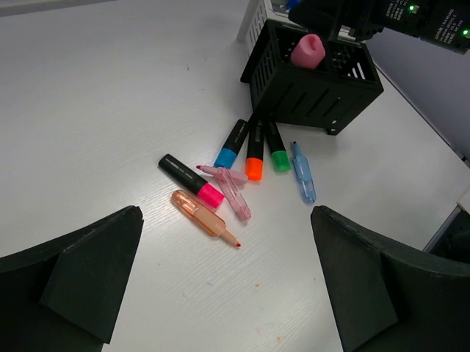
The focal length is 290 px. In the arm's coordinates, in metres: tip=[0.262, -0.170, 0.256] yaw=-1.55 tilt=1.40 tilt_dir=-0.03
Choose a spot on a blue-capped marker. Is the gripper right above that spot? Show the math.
Blue-capped marker: at (299, 160)
Where the gripper would land: (175, 284)
Error right in the picture ≈ 0.188 m
Error up in the picture ≈ 0.207 m
Picture right, in the arm's axes = (cos(yaw), sin(yaw)) = (cos(-1.55), sin(-1.55)) = (0.021, -1.000)
Picture up, in the arm's axes = (-sin(yaw), cos(yaw)) = (1.000, 0.021)
Move = error right * picture right + error up * picture up = 0.188 * (0.021, -1.000) + 0.207 * (1.000, 0.021) = (0.211, -0.184) m
Goal = tip + move = (0.262, -0.170) + (0.211, -0.184) = (0.473, -0.354) m
Distance to move = sqrt(0.211^2 + (-0.184)^2) = 0.280 m
Lined up (within 0.02 m)? 0.280 >= 0.02, so no
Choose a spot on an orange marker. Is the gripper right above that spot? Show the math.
Orange marker: at (194, 210)
Where the gripper would land: (175, 284)
Error right in the picture ≈ 0.017 m
Error up in the picture ≈ 0.096 m
Picture right, in the arm's axes = (cos(yaw), sin(yaw)) = (cos(-1.55), sin(-1.55)) = (0.021, -1.000)
Picture up, in the arm's axes = (-sin(yaw), cos(yaw)) = (1.000, 0.021)
Move = error right * picture right + error up * picture up = 0.017 * (0.021, -1.000) + 0.096 * (1.000, 0.021) = (0.096, -0.015) m
Goal = tip + move = (0.262, -0.170) + (0.096, -0.015) = (0.358, -0.185) m
Distance to move = sqrt(0.096^2 + (-0.015)^2) = 0.097 m
Lined up (within 0.02 m)? 0.097 >= 0.02, so no
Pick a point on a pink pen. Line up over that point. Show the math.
Pink pen: at (225, 182)
Where the gripper would land: (175, 284)
Error right in the picture ≈ 0.059 m
Error up in the picture ≈ 0.144 m
Picture right, in the arm's axes = (cos(yaw), sin(yaw)) = (cos(-1.55), sin(-1.55)) = (0.021, -1.000)
Picture up, in the arm's axes = (-sin(yaw), cos(yaw)) = (1.000, 0.021)
Move = error right * picture right + error up * picture up = 0.059 * (0.021, -1.000) + 0.144 * (1.000, 0.021) = (0.145, -0.056) m
Goal = tip + move = (0.262, -0.170) + (0.145, -0.056) = (0.407, -0.226) m
Distance to move = sqrt(0.145^2 + (-0.056)^2) = 0.155 m
Lined up before the move (within 0.02 m)? 0.155 >= 0.02, so no
